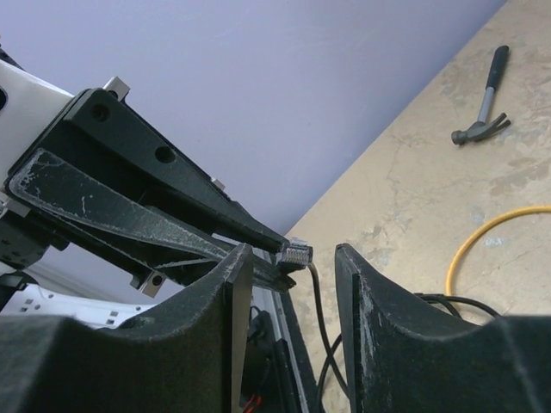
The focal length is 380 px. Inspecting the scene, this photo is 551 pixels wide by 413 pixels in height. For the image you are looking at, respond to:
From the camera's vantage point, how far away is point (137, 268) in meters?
0.21

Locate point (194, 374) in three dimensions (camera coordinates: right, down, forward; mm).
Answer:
(-14, 29, 64)

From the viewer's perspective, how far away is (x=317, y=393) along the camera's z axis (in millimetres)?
413

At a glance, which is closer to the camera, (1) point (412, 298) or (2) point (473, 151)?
(1) point (412, 298)

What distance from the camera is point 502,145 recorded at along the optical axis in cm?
41.0

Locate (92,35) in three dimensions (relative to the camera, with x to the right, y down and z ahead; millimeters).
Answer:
(-264, -247, 556)

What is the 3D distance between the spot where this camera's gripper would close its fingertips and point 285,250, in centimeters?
1.1

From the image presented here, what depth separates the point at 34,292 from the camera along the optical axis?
456 millimetres

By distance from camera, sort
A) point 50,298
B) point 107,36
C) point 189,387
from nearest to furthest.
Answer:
point 189,387 → point 50,298 → point 107,36

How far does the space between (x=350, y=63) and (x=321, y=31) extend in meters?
0.07

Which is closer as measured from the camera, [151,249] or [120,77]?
[151,249]

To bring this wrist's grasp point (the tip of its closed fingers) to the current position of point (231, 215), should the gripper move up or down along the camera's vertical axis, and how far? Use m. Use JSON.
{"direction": "up", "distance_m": 0.024}

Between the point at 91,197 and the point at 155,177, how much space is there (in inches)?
1.09

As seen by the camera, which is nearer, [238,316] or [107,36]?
[238,316]

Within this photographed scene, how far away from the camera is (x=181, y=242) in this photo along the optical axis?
0.548ft

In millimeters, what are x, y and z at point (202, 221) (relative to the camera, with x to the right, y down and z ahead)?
(-35, 7, 183)

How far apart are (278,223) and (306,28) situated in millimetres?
344

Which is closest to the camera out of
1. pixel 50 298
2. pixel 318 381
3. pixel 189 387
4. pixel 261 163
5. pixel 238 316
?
pixel 189 387

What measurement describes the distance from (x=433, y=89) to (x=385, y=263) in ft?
1.03

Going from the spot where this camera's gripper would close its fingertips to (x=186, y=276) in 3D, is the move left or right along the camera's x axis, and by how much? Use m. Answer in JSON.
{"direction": "left", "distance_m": 0.055}

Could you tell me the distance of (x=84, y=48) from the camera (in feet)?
1.84

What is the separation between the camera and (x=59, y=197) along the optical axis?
6.41 inches

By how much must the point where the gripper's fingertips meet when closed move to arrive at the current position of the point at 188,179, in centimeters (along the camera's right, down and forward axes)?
(-4.8, -4.1, 3.0)

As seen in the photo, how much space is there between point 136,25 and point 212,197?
493 millimetres

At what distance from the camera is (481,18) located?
60.9 cm

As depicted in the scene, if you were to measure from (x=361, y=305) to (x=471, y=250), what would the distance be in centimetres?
32.5

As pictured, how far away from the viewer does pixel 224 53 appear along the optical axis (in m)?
0.59
